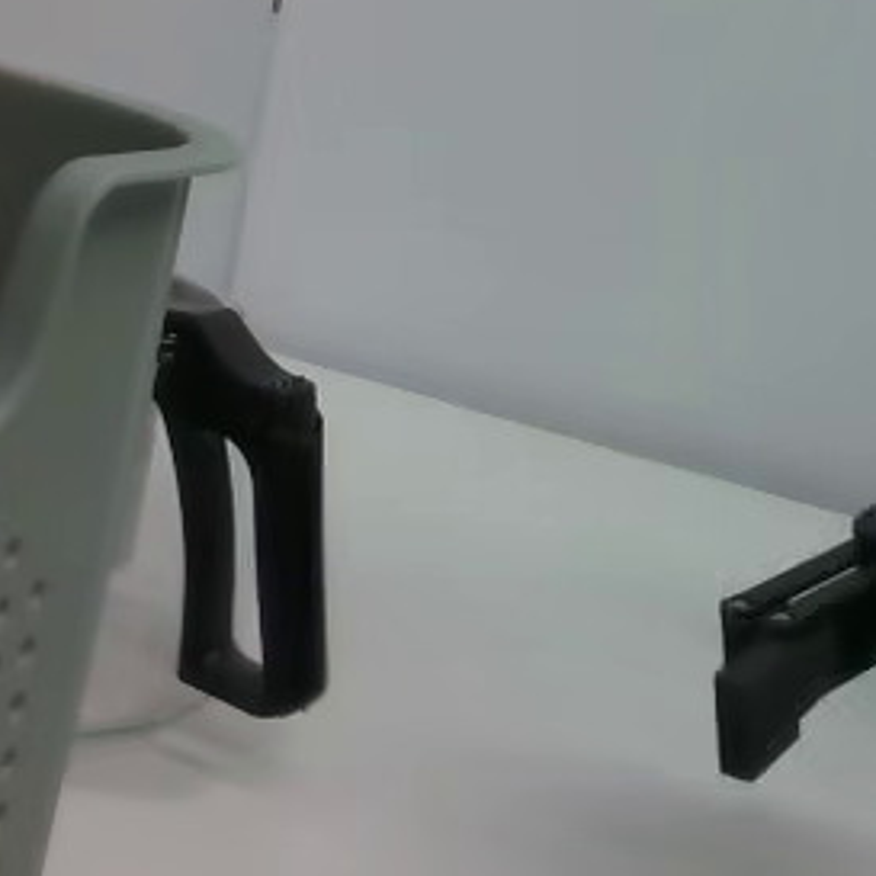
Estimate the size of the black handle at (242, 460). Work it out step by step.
True size ≈ 11.0 cm
Edge pixels: (230, 308), (264, 718)
Apparent size = √((264 - 230)² + (718 - 308)²) = 411 px
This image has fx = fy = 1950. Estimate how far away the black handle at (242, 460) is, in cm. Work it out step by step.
Depth = focal length · true size / apparent size = 1950 · 11.0 / 411 = 52.2 cm
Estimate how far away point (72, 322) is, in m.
0.296
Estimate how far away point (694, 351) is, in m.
0.920
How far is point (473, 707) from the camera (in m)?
0.609
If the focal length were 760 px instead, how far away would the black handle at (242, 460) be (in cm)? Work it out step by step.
Depth = focal length · true size / apparent size = 760 · 11.0 / 411 = 20.3 cm
